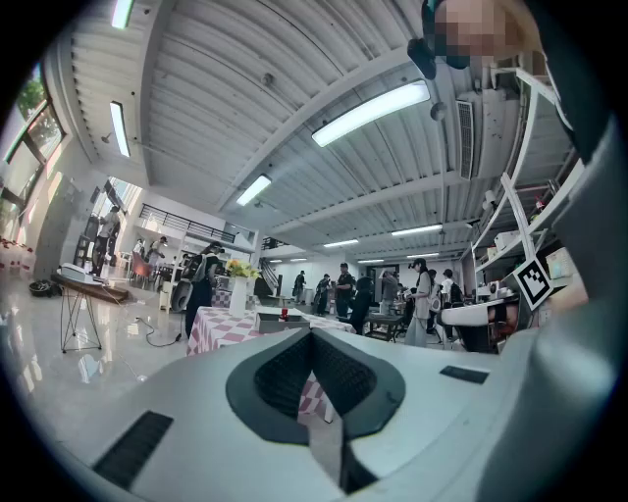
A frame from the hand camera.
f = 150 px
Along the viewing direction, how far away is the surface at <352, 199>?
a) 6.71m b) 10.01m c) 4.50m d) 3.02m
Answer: d) 3.02m
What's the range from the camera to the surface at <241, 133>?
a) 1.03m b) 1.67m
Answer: b) 1.67m
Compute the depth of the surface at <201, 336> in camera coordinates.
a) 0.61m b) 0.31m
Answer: a) 0.61m
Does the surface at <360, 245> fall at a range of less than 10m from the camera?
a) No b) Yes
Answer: b) Yes
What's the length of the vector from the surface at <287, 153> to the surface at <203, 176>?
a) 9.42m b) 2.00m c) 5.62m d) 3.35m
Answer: b) 2.00m
